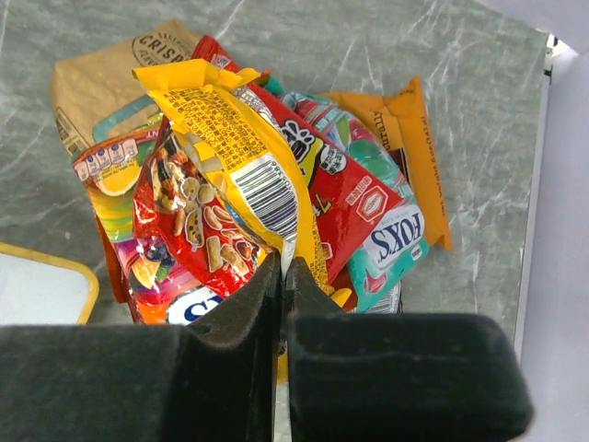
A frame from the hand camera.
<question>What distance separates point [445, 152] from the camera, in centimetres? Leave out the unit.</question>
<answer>38.1</answer>
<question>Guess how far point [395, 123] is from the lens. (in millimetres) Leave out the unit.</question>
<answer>323</answer>
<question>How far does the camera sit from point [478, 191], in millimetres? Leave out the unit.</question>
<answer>387</answer>
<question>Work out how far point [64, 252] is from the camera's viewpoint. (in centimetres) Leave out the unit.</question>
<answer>28.1</answer>
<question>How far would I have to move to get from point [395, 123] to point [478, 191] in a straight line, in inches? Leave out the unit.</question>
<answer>5.3</answer>
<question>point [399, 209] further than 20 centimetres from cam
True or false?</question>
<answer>true</answer>
